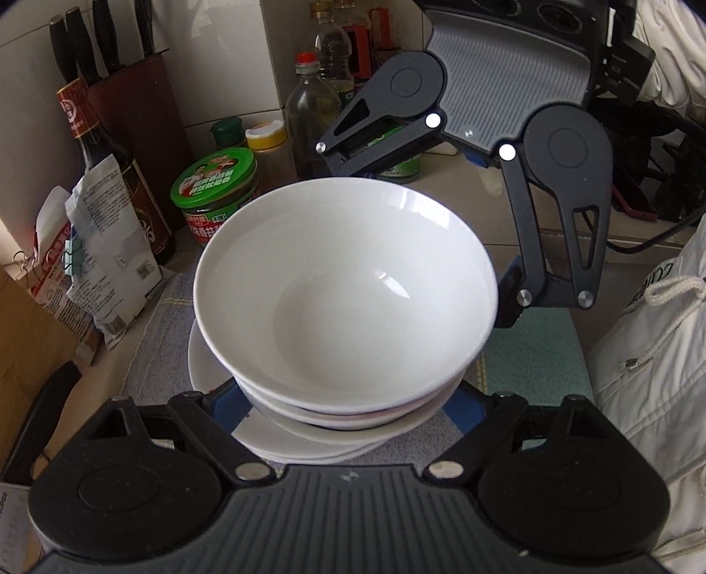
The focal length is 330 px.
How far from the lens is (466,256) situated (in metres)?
0.123

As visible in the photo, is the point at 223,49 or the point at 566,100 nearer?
the point at 566,100

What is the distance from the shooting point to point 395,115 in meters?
0.143

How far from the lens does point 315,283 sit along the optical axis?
0.154 meters

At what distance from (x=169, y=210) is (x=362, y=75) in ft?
1.172

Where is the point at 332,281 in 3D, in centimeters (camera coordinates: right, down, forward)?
(-0.8, -0.7, 15.5)

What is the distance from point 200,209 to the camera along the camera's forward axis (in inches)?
11.89

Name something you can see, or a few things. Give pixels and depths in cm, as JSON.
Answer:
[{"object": "clipped paper packet", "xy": [110, 265], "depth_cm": 25.9}, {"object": "dark sauce bottle", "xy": [102, 146], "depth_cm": 23.3}, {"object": "green-lidded jar", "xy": [219, 194], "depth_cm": 29.3}, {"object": "grey checked cloth", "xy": [159, 336], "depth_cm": 28.3}, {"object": "knife block", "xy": [128, 102], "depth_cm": 25.1}]

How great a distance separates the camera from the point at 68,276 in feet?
0.757

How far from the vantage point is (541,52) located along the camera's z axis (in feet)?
0.306

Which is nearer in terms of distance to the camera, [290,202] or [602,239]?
[602,239]

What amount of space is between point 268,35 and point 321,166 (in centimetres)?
18.8

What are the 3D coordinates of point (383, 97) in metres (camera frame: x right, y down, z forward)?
(0.017, -0.101, 0.145)

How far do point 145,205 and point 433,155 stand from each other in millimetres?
396

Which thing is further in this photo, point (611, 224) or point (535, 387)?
point (611, 224)

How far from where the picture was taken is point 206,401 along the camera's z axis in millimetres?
100

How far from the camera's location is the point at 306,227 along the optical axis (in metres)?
0.148

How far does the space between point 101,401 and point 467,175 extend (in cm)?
51.3
